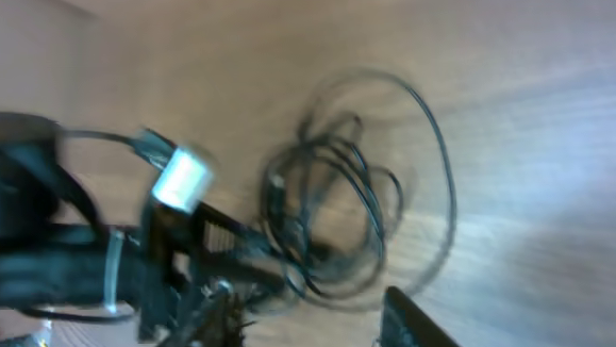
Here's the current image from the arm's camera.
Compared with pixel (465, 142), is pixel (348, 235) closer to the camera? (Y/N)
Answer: N
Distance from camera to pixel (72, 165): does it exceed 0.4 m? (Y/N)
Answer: Y
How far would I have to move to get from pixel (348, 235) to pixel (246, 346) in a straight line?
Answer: 0.213 m
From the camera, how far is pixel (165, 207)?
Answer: 0.242 m
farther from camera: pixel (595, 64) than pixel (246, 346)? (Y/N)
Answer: N
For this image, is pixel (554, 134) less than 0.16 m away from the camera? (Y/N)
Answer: N
